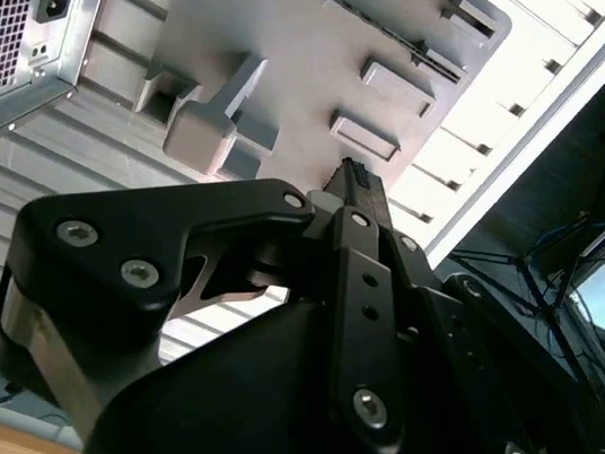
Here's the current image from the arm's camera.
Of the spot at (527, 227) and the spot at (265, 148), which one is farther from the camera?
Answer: spot at (527, 227)
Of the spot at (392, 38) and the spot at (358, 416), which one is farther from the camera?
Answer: spot at (392, 38)
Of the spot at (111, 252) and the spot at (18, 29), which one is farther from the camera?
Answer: spot at (18, 29)
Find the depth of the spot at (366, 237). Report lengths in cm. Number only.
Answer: 11.7
